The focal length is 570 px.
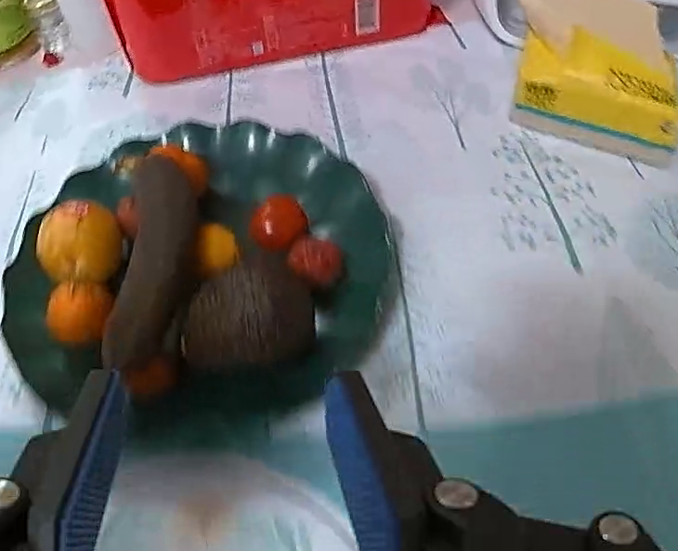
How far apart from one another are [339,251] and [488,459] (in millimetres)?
144

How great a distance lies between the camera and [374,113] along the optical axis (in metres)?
0.434

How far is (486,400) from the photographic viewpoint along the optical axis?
0.293 meters

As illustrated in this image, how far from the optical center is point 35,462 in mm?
84

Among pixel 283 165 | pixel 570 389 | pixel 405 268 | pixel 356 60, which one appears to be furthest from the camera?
pixel 356 60

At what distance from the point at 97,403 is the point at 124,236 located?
0.862ft

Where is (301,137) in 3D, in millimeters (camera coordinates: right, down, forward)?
(-24, -94, 380)

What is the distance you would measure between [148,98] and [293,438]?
1.098ft

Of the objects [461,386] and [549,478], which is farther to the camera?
[461,386]

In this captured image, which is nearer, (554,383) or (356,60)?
(554,383)

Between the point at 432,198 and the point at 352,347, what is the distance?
13.6 centimetres

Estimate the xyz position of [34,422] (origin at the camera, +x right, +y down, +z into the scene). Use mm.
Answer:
(-173, 90, 290)

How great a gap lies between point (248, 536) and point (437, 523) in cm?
20.4

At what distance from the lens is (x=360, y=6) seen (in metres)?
0.448

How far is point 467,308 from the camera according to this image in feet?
1.074

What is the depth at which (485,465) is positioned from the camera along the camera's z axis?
0.272m

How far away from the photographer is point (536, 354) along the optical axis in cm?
30.7

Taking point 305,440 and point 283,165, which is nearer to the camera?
point 305,440

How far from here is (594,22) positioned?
368 millimetres

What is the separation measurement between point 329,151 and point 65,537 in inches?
12.90

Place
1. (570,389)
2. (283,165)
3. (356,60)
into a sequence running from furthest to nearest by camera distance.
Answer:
1. (356,60)
2. (283,165)
3. (570,389)

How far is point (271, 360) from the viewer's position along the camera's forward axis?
0.890 ft

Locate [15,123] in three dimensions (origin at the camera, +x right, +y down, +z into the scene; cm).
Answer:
(-30.6, -14.6, 46.5)
